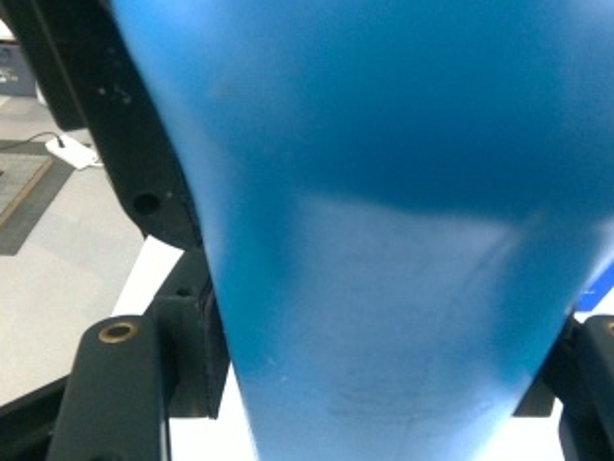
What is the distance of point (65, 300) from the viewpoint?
1.259 metres

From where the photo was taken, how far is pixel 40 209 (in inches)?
61.61

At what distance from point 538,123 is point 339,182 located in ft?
0.060

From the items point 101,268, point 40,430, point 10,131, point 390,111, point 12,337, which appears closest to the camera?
point 390,111

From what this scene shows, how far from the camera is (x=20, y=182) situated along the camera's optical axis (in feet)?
5.514

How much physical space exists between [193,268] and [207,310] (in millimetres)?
12

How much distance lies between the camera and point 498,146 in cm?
3.9

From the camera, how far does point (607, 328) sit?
70 millimetres

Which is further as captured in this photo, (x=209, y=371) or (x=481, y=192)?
(x=209, y=371)

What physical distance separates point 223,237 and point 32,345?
1353 millimetres

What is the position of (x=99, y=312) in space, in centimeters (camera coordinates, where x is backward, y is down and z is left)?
(-123.1, 23.8, 60.5)

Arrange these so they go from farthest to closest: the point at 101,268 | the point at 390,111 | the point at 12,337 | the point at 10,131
1. the point at 10,131
2. the point at 101,268
3. the point at 12,337
4. the point at 390,111

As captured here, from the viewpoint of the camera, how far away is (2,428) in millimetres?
60

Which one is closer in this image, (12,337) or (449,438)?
(449,438)

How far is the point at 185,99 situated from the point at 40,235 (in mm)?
1693

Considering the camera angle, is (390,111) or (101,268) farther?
(101,268)

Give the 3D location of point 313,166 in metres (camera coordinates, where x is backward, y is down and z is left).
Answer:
(-0.042, -0.006, -0.001)

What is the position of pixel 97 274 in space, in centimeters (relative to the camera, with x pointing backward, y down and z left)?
(-133.8, 14.0, 66.3)

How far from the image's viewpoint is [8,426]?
0.199 feet

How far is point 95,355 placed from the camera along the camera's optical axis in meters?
0.064

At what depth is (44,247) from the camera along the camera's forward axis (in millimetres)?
1422

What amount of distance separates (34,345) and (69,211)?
0.580 metres

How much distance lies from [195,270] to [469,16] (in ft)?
0.226
